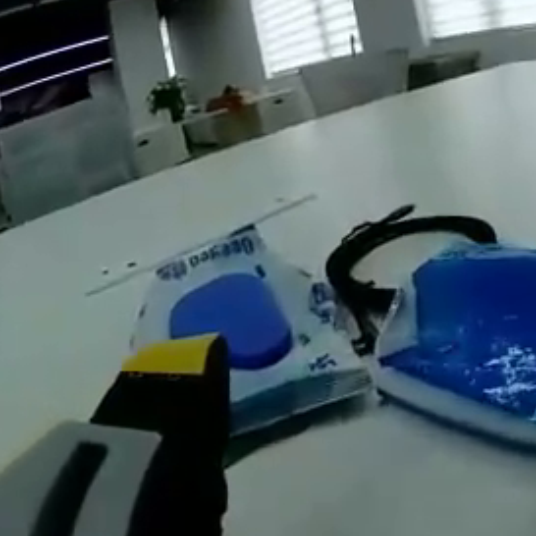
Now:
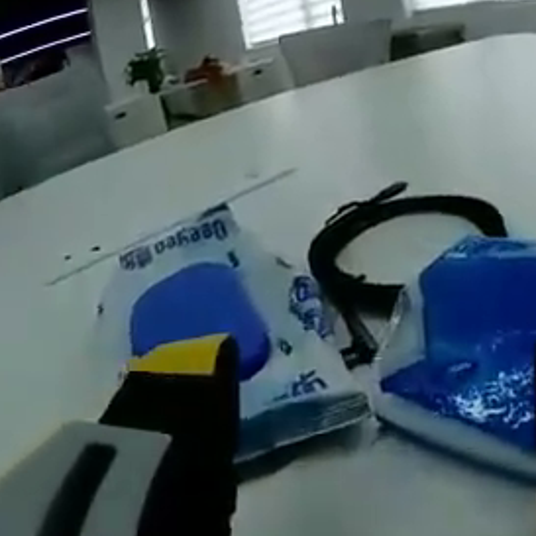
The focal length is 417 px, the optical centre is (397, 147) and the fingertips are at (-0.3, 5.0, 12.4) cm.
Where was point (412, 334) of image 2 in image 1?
[407, 323]
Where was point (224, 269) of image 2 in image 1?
[253, 279]
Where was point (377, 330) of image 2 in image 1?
[381, 323]
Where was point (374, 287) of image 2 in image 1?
[380, 291]
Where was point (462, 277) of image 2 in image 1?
[447, 276]
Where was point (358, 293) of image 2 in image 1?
[368, 297]
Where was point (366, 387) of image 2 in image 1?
[369, 365]
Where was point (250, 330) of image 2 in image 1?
[275, 326]
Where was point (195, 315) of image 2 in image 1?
[227, 315]
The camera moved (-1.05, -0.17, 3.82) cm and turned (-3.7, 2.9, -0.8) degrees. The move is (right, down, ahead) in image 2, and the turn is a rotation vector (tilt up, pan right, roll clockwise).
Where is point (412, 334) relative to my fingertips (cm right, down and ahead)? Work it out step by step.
Match in image 1: (407, 323)
Lens distortion: large, but it mostly cancels out here
Without the rotation = (407, 323) rotated by (3.7, -2.9, 0.8) degrees = (384, 292)
Shift in y = 292 - 334 = -42 px
Pixels from centre = 292 - 147 = 145 px
Depth = (focal length * move down - pixels from centre * move ahead) / shift = (417 * (-0.17) - 145 * 3.82) / (-42) = (-70.89 - 553.9) / (-42) = -624.79 / (-42) = 14.9 cm
Right of the camera ~ 0.6 cm
Down from the camera ~ 7.2 cm
Offset = (right, down, depth) - fingertips = (0.6, 7.2, 14.9) - (-0.3, 5.0, 12.4) = (0.9, 2.2, 2.5) cm
Between the fingers? no
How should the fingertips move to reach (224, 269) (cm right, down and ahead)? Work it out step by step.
Match in image 1: (253, 279)
Lens distortion: large, but it mostly cancels out here
Without the rotation = (253, 279) rotated by (3.7, -2.9, 0.8) degrees = (230, 250)
Shift in y = 250 - 269 = -19 px
Pixels from centre = 250 - 147 = 103 px
Depth = (focal length * move down - pixels from centre * move ahead) / shift = (417 * (-0.17) - 103 * 3.82) / (-19) = (-70.89 - 393.46) / (-19) = -464.35 / (-19) = 24.4 cm
Right of the camera ~ -11.1 cm
Down from the camera ~ 7.9 cm
Offset = (right, down, depth) - fingertips = (-11.1, 7.9, 24.4) - (-0.3, 5.0, 12.4) = (-10.8, 2.9, 12.0) cm
Between the fingers? no
